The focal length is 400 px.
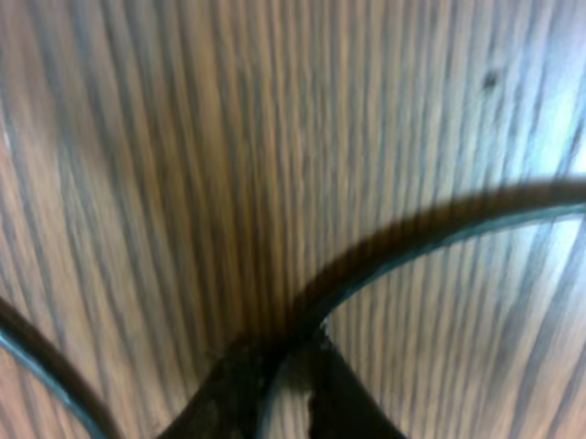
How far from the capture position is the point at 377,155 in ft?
0.244

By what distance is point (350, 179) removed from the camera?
3.04 inches

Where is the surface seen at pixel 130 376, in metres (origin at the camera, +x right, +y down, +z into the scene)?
(-0.042, 0.040, 0.101)

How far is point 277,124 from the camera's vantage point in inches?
2.89

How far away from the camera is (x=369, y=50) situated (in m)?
0.067

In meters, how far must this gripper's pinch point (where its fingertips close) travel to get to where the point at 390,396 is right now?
0.027

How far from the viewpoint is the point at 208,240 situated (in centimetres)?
8.4

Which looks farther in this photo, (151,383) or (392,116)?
(151,383)

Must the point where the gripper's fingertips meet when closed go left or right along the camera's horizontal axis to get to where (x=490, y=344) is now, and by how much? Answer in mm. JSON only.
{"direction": "right", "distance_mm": 46}

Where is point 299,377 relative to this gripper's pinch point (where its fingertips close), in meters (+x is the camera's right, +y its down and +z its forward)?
(0.002, 0.005, 0.003)

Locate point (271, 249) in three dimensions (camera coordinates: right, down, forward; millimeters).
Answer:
(-4, 6, 84)

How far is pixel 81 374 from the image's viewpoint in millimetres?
102

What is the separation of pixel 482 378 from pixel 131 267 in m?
0.087

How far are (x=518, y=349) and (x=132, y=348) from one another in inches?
3.63

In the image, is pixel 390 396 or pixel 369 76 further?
pixel 390 396

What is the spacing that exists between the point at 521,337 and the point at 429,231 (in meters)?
0.036

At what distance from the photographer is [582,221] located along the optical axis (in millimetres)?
78

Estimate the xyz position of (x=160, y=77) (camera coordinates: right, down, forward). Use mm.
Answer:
(-24, -26, 71)

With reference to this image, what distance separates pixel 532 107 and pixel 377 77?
28mm

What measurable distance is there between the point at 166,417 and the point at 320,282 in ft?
0.198

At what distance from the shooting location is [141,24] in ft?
0.221

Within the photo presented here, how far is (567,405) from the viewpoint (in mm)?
98

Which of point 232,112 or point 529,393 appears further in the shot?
point 529,393

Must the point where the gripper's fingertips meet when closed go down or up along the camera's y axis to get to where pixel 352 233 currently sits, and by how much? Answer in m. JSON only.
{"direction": "up", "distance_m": 0.032}

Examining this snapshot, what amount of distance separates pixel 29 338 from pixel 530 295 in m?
0.118
